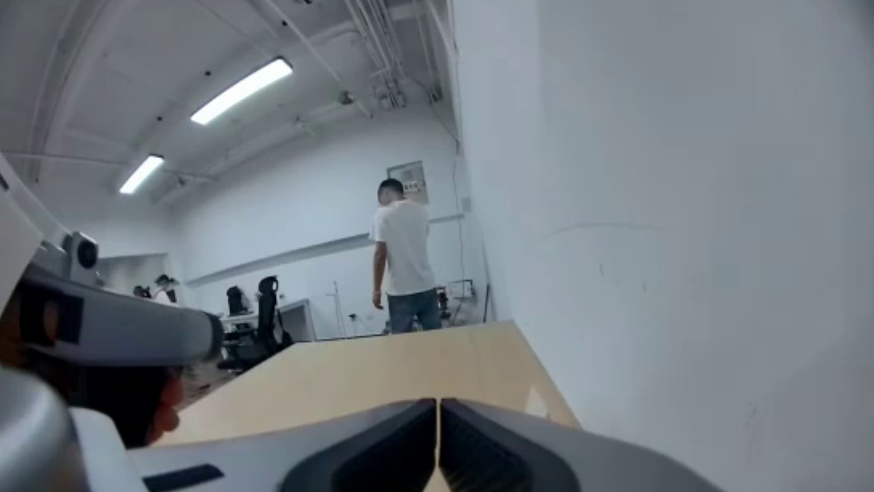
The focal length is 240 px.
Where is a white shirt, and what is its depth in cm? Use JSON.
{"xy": [400, 225], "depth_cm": 178.4}
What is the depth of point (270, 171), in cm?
298.4
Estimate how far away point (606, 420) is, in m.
0.26
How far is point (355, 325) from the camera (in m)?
3.33
